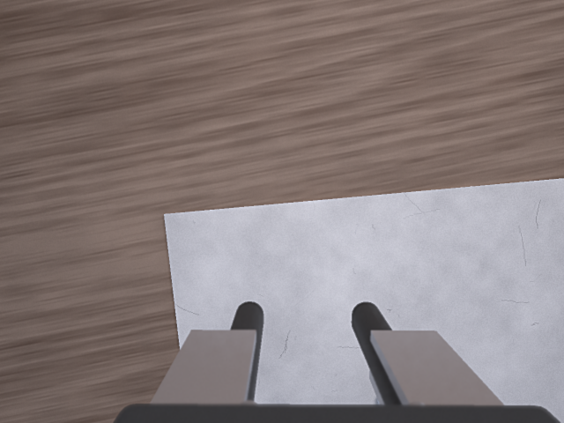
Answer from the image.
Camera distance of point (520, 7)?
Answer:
235mm.
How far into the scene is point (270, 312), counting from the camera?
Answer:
246mm.
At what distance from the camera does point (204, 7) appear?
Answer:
228mm.
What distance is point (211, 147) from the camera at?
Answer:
236mm.
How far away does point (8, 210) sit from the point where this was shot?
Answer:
236mm.
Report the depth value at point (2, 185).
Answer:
234mm.
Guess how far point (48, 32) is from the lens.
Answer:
227mm.
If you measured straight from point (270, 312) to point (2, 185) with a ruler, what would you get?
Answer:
202mm.
